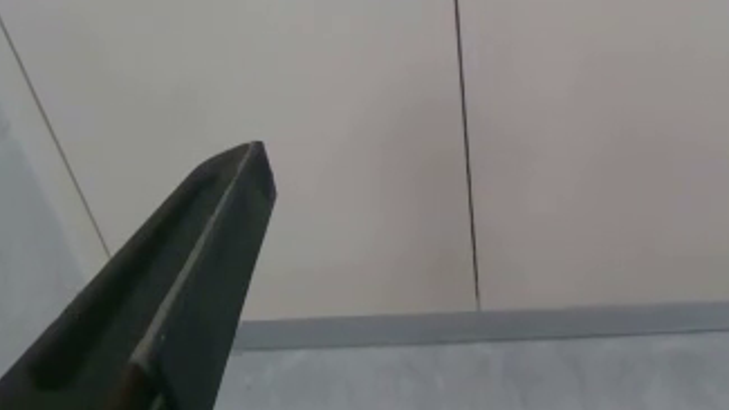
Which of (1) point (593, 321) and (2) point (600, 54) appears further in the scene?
(1) point (593, 321)

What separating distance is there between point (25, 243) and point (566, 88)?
52.0 centimetres

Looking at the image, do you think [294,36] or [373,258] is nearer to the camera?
[294,36]

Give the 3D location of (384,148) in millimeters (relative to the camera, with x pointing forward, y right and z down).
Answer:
(705, 21, -54)

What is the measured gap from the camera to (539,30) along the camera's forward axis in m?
0.609

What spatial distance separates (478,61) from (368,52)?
3.75 inches

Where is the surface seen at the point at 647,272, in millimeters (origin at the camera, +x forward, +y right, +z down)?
(786, 316, 75)

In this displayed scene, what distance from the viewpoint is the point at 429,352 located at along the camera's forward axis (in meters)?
0.955

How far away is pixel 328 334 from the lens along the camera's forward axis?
0.982 m

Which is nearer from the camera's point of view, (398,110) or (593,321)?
(398,110)

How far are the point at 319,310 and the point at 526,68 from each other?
1.257 feet

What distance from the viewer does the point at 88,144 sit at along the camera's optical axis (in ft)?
2.405

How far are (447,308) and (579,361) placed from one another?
7.86 inches

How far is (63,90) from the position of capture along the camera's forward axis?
69.8 cm

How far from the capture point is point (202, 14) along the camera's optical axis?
635mm

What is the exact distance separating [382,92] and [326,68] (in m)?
0.053

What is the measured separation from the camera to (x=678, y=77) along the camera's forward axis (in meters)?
0.623

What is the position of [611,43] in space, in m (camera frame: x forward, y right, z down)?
(0.611, 0.214, -0.141)

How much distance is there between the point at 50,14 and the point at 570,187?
0.485 metres

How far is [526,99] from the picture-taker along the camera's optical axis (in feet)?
2.146

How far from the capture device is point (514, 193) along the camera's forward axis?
2.382 ft
